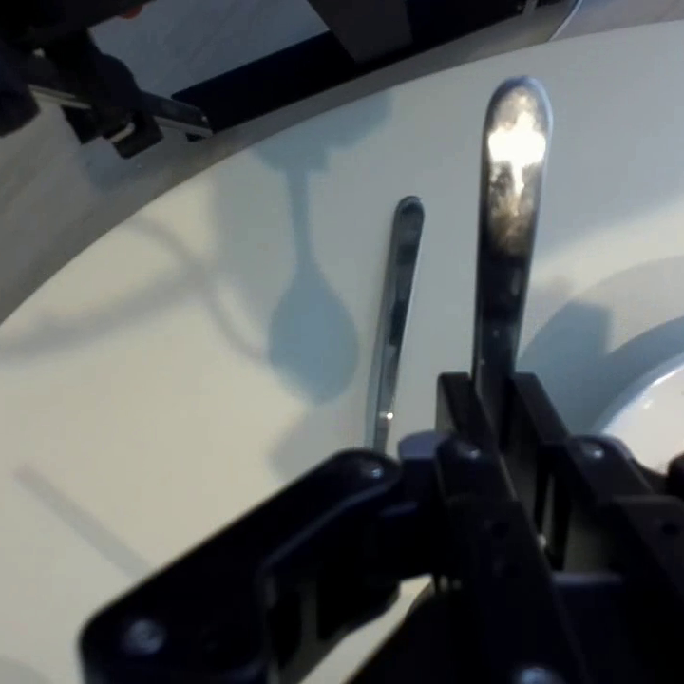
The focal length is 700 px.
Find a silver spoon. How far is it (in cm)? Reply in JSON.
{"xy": [517, 131], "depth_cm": 14.3}
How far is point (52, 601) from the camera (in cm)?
39.3
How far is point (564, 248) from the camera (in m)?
0.321
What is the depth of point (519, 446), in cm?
15.3
